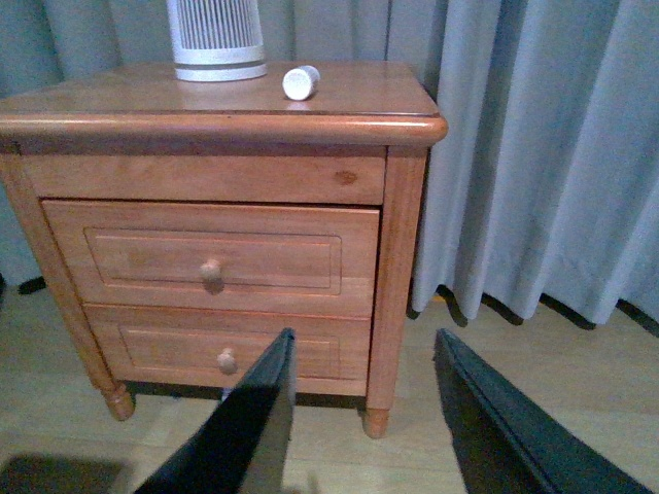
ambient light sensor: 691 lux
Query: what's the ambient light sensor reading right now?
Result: it's reading 691 lux.
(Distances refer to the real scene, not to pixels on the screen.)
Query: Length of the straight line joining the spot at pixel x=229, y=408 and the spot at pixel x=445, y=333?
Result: 0.054 m
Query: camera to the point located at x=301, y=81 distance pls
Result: 0.416 m
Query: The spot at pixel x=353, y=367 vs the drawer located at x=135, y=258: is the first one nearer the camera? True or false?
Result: false
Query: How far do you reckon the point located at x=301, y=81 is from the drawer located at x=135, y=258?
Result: 0.286 m
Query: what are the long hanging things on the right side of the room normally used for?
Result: they're normally used to cover a window and block out light or give some privacy.
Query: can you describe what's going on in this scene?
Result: a wooden cabinet with round knobs stands on a pale floor, with a small white cylinder lying on top and a larger white ribbed object behind it. grey-blue curtains hang in the background. two dark gripper fingers poke in from the bottom of the view.
